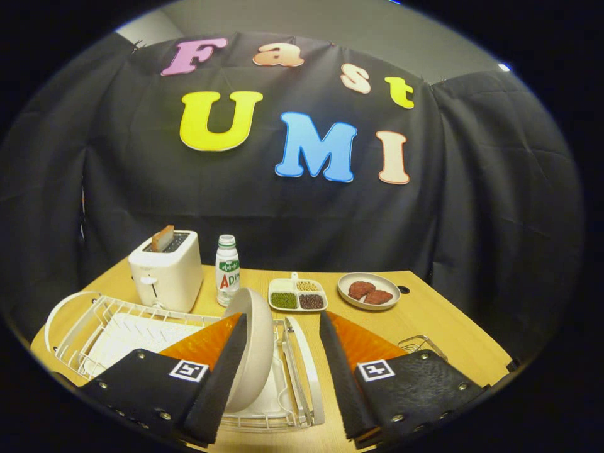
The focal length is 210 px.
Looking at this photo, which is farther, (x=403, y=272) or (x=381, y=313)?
(x=403, y=272)

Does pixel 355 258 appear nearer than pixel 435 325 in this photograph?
No

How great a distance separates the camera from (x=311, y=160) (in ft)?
2.624

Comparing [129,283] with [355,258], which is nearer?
[129,283]

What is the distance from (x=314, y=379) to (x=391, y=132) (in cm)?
111.0

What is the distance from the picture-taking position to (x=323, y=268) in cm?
90.5

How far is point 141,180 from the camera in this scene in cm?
58.5

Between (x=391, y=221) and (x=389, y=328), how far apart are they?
0.645m

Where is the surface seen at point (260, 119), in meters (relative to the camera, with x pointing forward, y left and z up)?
(0.705, 0.154, 0.489)

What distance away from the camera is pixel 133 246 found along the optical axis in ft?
2.006

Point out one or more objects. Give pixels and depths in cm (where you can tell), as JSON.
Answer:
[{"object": "white toaster", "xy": [167, 272], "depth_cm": 31.4}, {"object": "wooden table", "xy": [433, 327], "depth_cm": 39.2}, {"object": "white wire rack", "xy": [99, 321]}, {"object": "small plate", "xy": [369, 290], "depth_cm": 56.5}, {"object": "small bottle", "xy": [227, 269], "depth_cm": 40.1}]

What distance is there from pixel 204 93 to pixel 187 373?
94.2cm

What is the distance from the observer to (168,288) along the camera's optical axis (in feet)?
1.052

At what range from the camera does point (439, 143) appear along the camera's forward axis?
0.909 m

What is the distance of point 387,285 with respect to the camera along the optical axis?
601 millimetres

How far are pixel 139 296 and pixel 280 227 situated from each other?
589 millimetres

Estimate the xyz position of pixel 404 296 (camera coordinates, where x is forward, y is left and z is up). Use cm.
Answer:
(56.1, -32.9, -24.9)

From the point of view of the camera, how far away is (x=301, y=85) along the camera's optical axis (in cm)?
71.6
